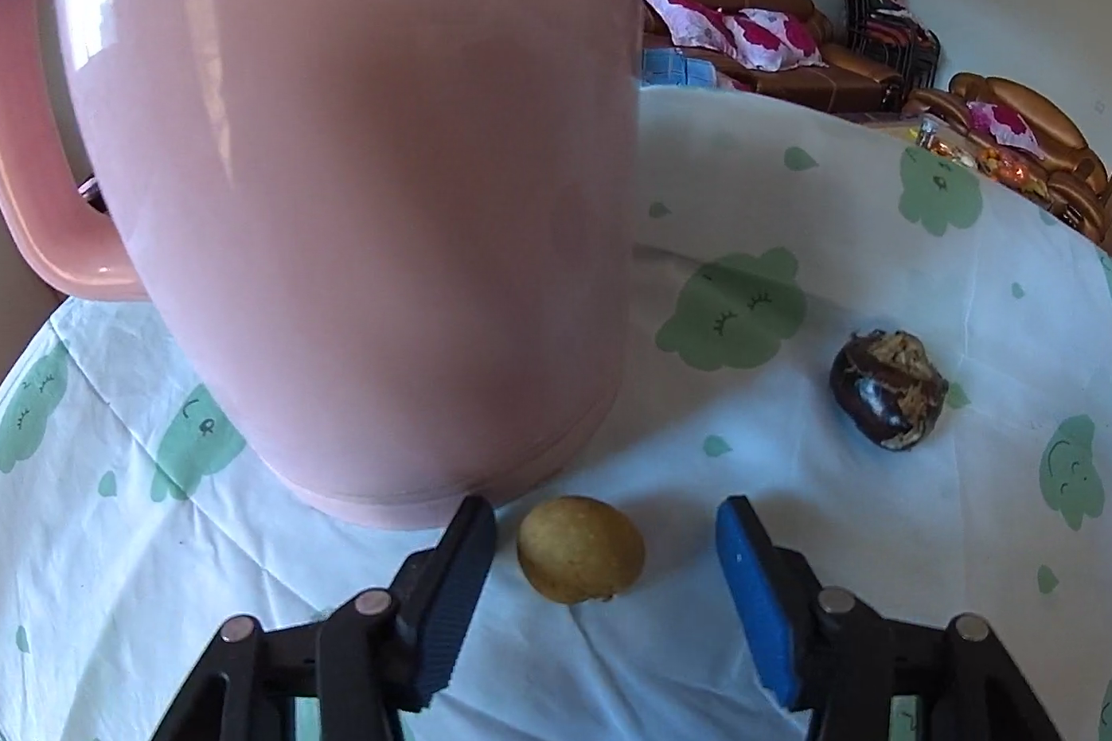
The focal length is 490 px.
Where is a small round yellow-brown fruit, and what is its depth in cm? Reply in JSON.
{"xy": [580, 548], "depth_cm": 9.9}
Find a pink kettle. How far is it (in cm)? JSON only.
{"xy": [350, 78], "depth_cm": 4.9}
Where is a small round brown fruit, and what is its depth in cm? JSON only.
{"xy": [886, 383], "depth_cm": 13.5}
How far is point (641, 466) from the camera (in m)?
0.136
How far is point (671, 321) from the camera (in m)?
0.172
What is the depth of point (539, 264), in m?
0.094
